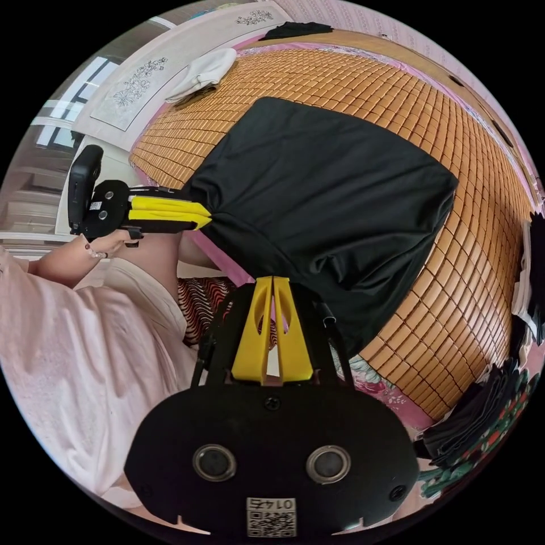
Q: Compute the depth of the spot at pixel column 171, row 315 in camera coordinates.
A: 26.8 cm
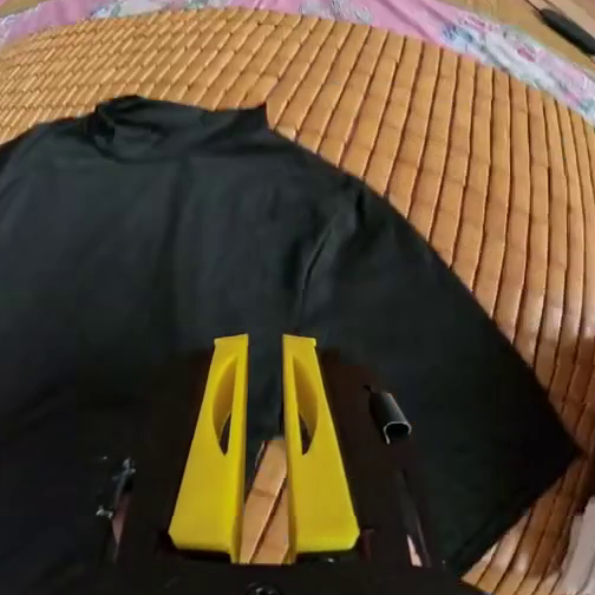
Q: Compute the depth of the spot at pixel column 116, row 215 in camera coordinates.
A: 25.3 cm
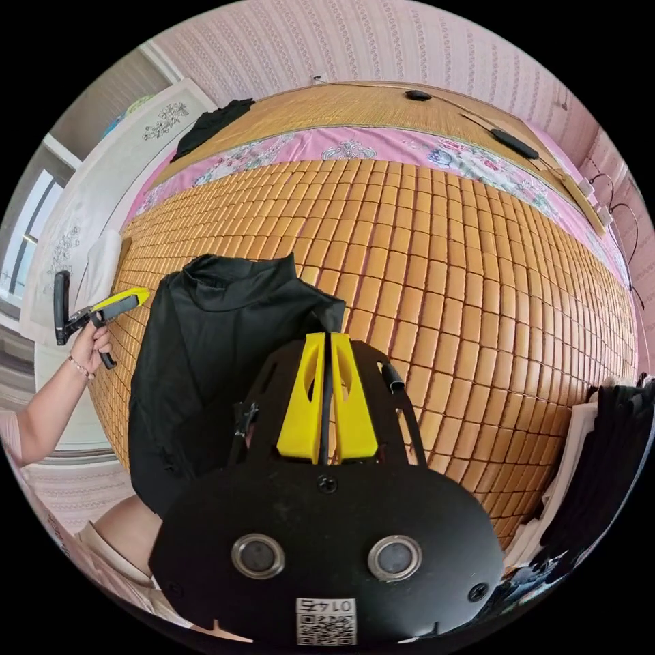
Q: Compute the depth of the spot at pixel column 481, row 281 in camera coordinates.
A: 15.6 cm
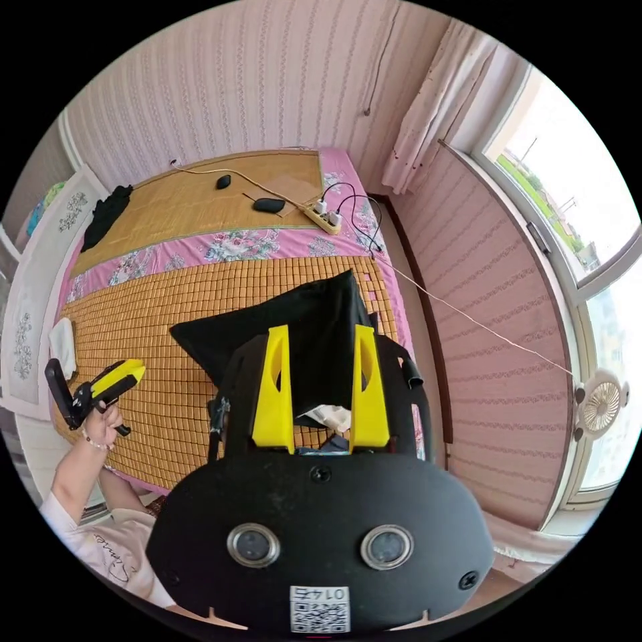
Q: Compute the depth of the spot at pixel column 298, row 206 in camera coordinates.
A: 66.4 cm
